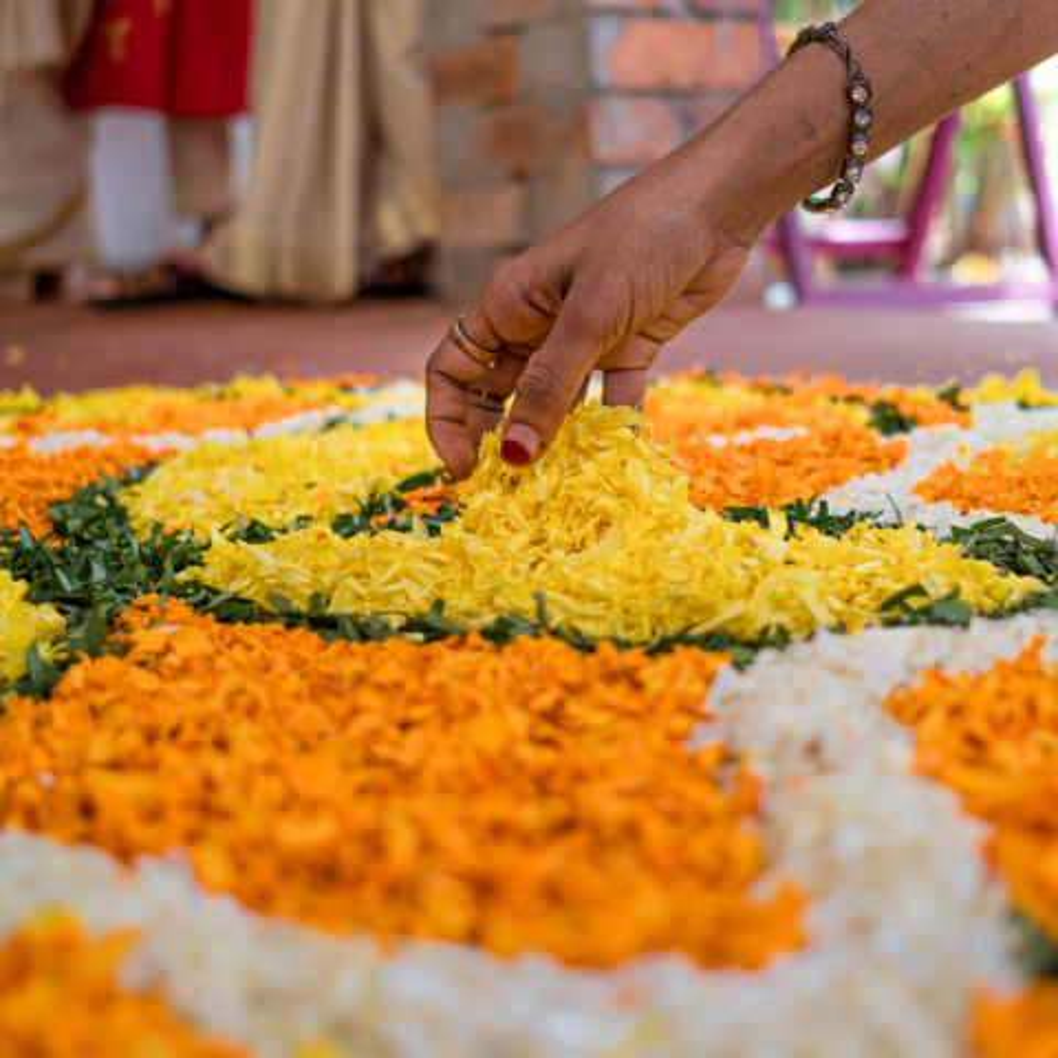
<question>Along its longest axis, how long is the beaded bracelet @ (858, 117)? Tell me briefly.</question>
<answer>Around 6.6 cm, longest side.</answer>
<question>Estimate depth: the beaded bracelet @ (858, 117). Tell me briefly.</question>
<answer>Close to 60.3 cm.</answer>
